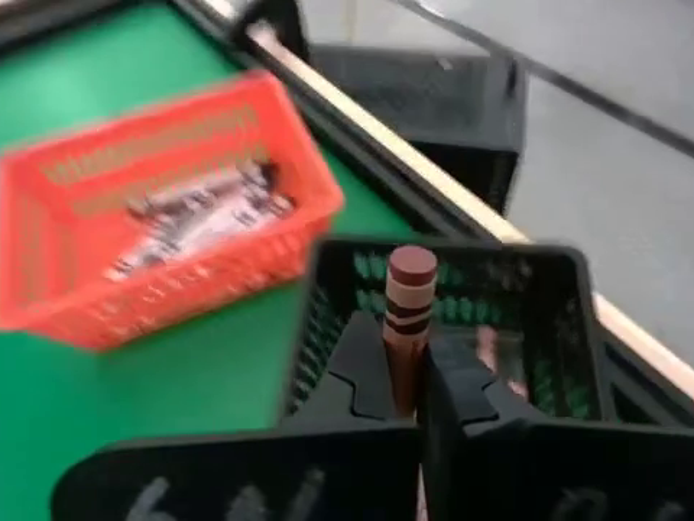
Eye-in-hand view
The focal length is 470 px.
Q1. What's the camera depth reading for the brown-red crayon at <405, 322>?
A1. The brown-red crayon at <405, 322> has a depth from the camera of 9.2 cm.

Q2. Range to the black basket at <524, 313>?
A2. The depth of the black basket at <524, 313> is 20.8 cm.

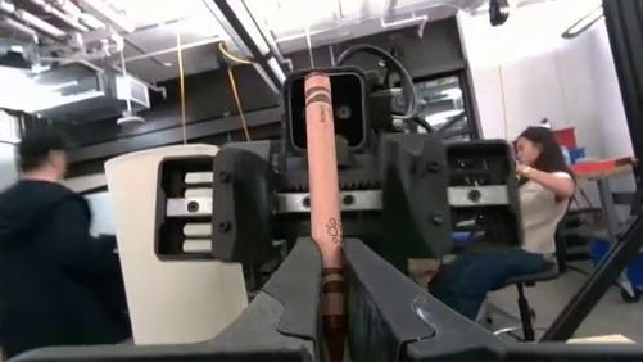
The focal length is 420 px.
Q3. What's the camera depth reading for pixel <579, 118>?
A3. Pixel <579, 118> has a depth from the camera of 362.0 cm.

Q4. Range to the brown-red crayon at <321, 211>?
A4. The depth of the brown-red crayon at <321, 211> is 10.7 cm.

